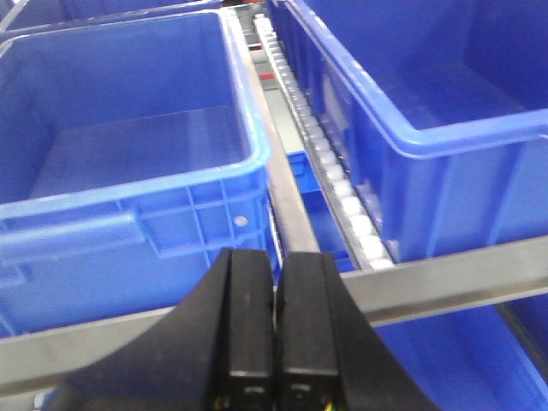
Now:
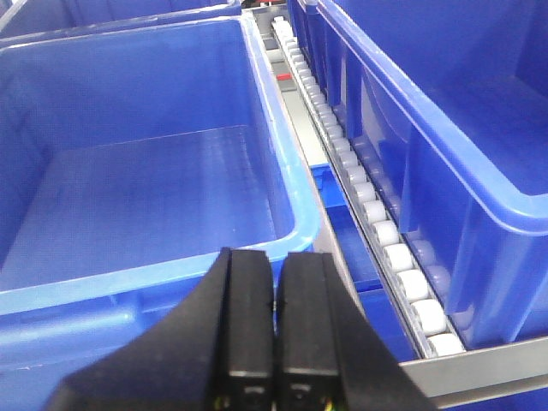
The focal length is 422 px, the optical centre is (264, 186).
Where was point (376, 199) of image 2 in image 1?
[336, 163]
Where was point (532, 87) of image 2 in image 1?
[476, 72]
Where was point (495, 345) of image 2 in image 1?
[417, 261]
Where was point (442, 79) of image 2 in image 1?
[399, 66]
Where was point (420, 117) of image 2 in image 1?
[355, 83]
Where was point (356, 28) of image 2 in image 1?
[315, 18]
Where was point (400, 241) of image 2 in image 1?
[352, 194]
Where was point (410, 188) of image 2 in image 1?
[356, 146]
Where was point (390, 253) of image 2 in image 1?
[343, 204]
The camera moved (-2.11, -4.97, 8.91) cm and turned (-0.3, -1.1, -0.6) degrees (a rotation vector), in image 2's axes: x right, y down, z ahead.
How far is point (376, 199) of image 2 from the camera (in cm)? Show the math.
Same point in image 1: (336, 163)
Lens distortion: small
Without the rotation = (336, 163) rotated by (0.3, 1.1, 0.6) degrees = (345, 162)
Parallax in y = 162 - 199 = -37 px
Pixels from centre = 162 - 186 = -24 px
Depth = (focal length · move down - pixels from centre · move ahead) / parallax = (422 · (-4.97) - (-24) · 8.91) / (-37) = (-2097.34 - (-213.84)) / (-37) = -1883.5 / (-37) = 50.9 cm
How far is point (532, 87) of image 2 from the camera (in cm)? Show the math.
Same point in image 1: (476, 72)
Lens distortion: small
Without the rotation = (476, 72) rotated by (0.3, 1.1, 0.6) degrees = (488, 71)
Parallax in x = 488 - 532 = -44 px
Pixels from centre = 488 - 264 = 224 px
Depth = (focal length · move right - pixels from centre · move ahead) / parallax = (422 · (-2.11) - 224 · 8.91) / (-44) = (-890.42 - 1995.84) / (-44) = -2886.26 / (-44) = 65.6 cm
